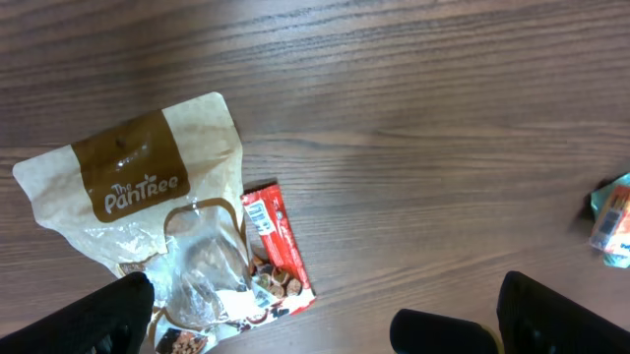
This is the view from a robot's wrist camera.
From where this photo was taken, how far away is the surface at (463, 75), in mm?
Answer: roughly 272 millimeters
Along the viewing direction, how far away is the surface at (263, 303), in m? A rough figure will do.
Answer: roughly 0.29 meters
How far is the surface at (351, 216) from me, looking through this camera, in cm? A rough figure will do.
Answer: roughly 31 centimeters
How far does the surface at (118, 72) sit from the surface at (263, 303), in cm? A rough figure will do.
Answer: roughly 22 centimeters
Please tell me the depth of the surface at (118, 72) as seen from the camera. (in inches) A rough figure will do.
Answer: roughly 8 inches
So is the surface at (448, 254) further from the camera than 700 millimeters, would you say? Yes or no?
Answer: no
